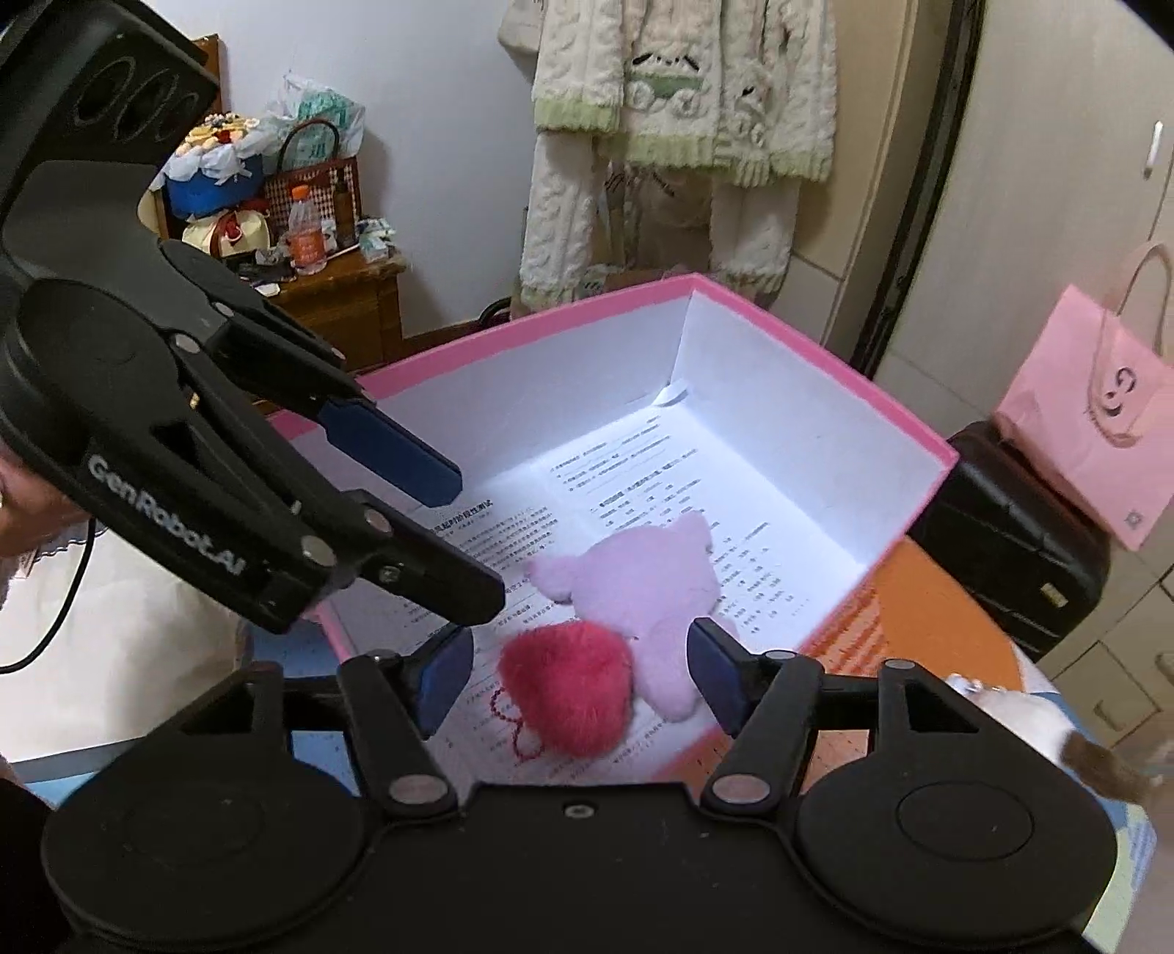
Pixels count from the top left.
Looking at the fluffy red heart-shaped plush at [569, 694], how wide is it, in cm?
about 5.8 cm

